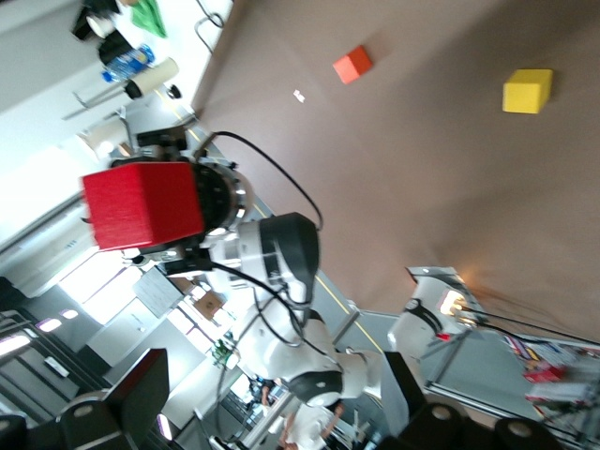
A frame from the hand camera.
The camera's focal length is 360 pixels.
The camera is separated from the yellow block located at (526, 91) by 21.8 in.
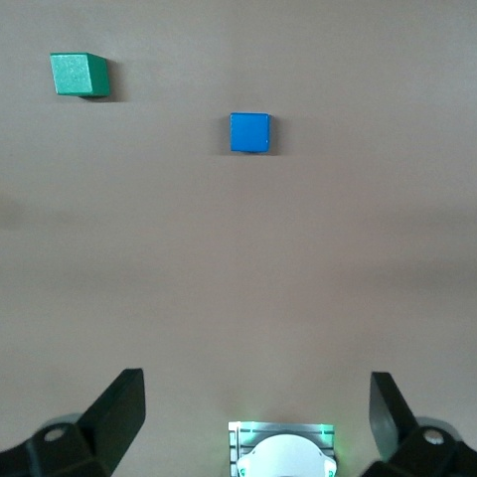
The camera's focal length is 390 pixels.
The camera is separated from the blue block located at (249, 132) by 20.1 in.
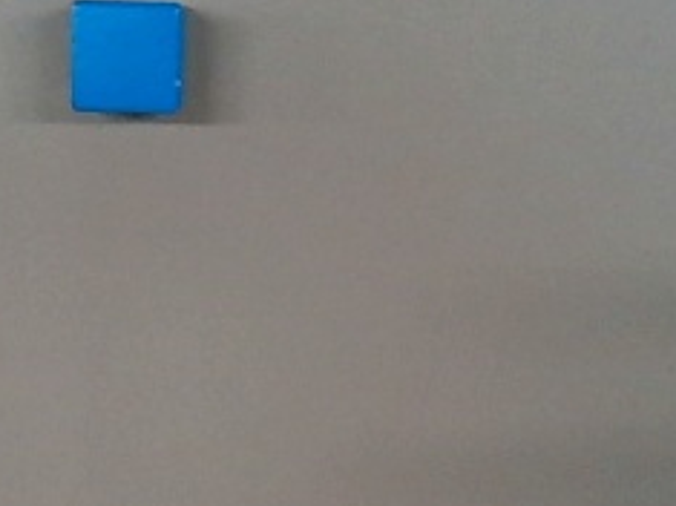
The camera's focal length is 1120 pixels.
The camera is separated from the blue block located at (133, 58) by 20.1 in.
